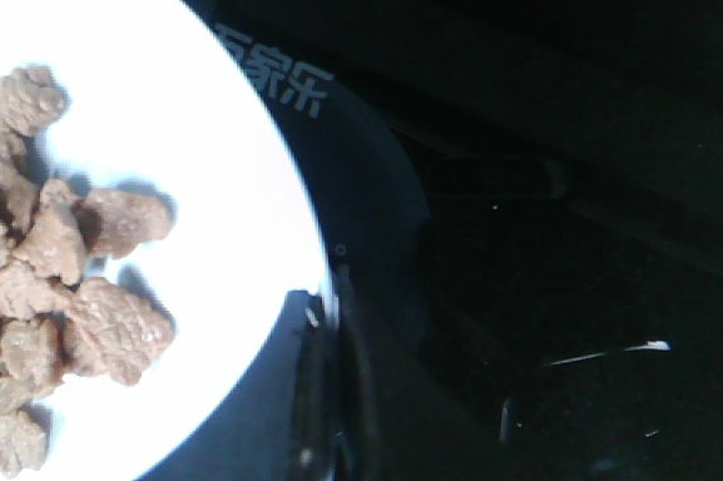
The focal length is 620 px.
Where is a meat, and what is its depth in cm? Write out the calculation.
Pixel: (23, 256)
Edges: (40, 278), (71, 213)
Apparent size = √((71 − 40)² + (278 − 213)²) = 72 px
True size ≈ 1.7 cm
Depth = focal length × true size ÷ apparent size = 620 × 1.7 ÷ 72 = 14.6 cm
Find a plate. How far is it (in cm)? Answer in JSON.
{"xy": [173, 105], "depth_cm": 13.5}
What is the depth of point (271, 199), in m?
0.124
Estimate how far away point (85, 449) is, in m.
0.154
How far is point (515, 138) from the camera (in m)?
0.178
